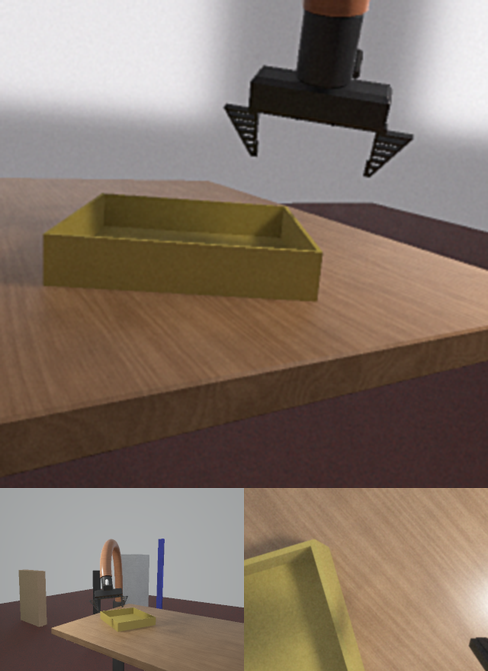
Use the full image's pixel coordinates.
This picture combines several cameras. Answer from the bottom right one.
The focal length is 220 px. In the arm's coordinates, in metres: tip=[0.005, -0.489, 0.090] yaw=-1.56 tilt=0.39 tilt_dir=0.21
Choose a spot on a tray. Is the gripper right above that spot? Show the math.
Tray: at (282, 642)
Where the gripper would land: (360, 611)
Offset right in the image ~ -0.067 m
Offset up in the image ~ -0.025 m
Image right, in the arm's axes = (cos(yaw), sin(yaw)) = (cos(-1.56), sin(-1.56)) = (0.011, -1.000)
Image up, in the arm's axes = (-sin(yaw), cos(yaw)) = (1.000, 0.011)
Move = offset right * image right + offset up * image up = -0.067 * (0.011, -1.000) + (-0.025) * (1.000, 0.011) = (-0.026, 0.067) m
Goal = tip + move = (0.005, -0.489) + (-0.026, 0.067) = (-0.021, -0.422) m
Distance to move = sqrt((-0.026)**2 + 0.067**2) = 0.072 m
Lined up (within 0.02 m)? 0.072 >= 0.02, so no
